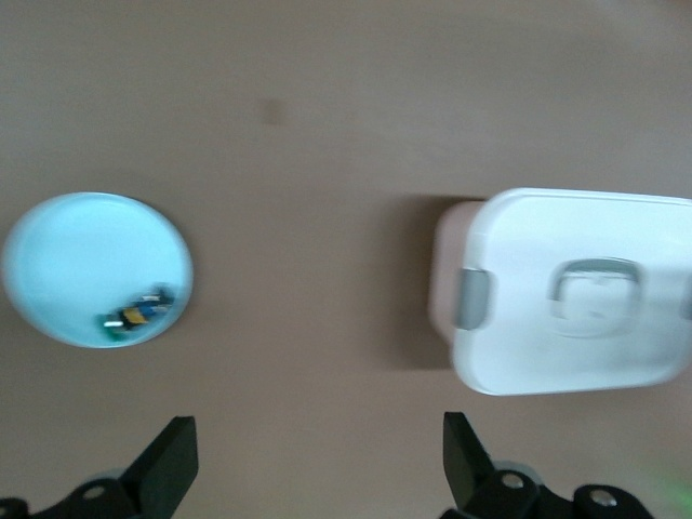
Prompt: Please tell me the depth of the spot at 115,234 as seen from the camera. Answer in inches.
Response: About 19.2 inches

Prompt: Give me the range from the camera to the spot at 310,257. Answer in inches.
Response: About 21.6 inches

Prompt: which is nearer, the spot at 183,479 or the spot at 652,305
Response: The spot at 183,479

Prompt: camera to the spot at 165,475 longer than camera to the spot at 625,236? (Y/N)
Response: N

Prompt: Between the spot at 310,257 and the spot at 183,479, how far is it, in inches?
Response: About 16.5 inches

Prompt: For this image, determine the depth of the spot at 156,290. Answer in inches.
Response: About 19.9 inches

